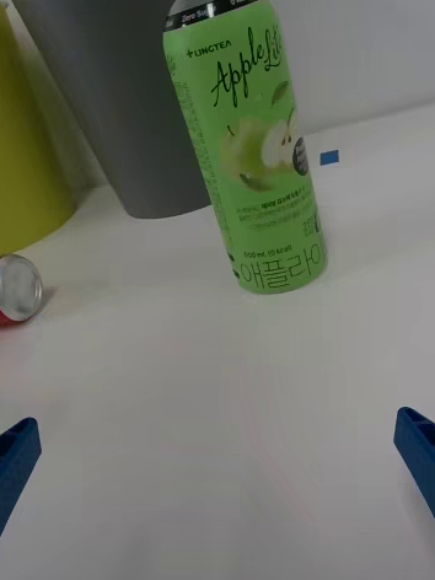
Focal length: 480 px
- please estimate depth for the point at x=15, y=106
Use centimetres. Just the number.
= 47.9
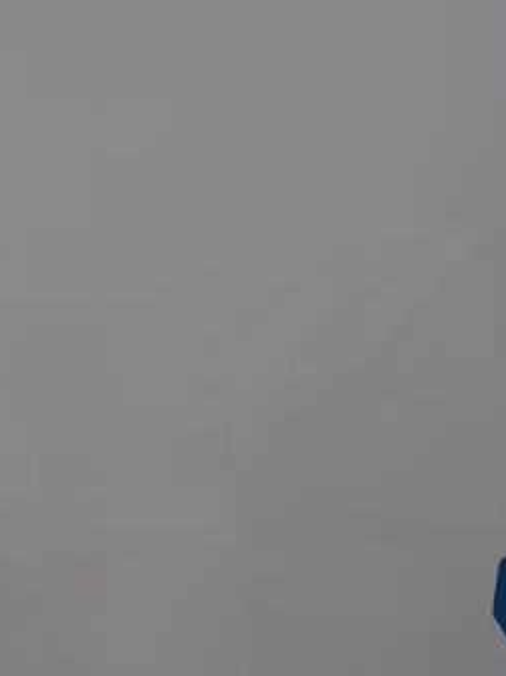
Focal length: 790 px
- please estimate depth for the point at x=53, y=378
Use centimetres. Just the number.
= 25.5
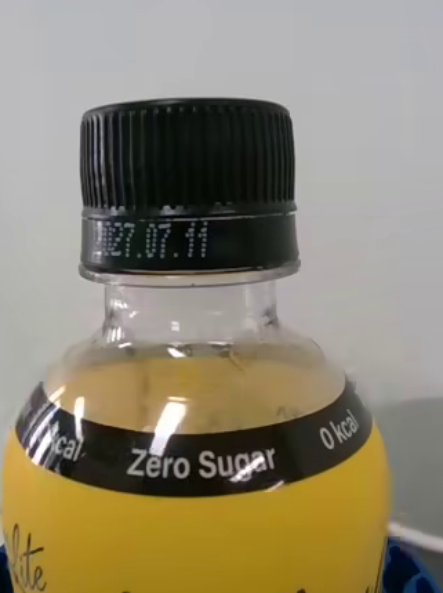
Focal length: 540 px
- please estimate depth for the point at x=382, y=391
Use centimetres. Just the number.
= 40.9
